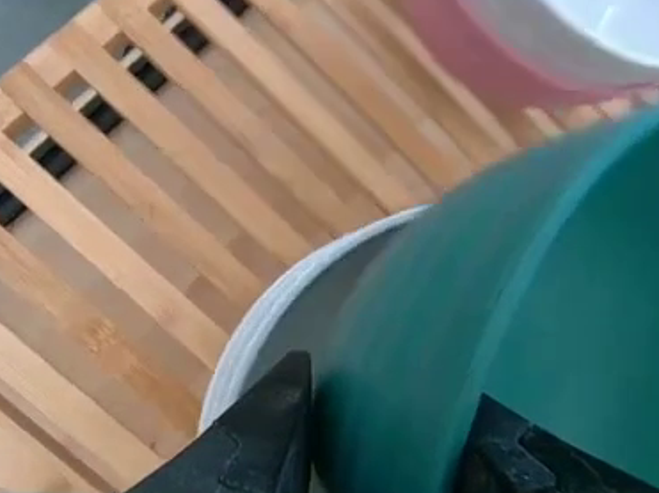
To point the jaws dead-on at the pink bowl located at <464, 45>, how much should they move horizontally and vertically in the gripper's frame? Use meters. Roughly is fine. Go 0.05m right and 0.06m up.
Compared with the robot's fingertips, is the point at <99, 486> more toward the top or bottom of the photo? The point at <99, 486> is nearer the bottom of the photo than the robot's fingertips.
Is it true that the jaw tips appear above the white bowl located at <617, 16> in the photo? No.
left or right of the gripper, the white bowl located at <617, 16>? The answer is right.
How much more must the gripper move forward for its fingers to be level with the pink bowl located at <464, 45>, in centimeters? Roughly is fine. 14cm in the pointing direction.
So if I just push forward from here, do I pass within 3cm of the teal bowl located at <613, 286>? No.
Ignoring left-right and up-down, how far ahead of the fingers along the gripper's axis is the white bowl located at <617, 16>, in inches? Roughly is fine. 7in more.
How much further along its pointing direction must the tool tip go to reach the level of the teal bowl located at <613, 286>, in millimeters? The teal bowl located at <613, 286>: 53mm.
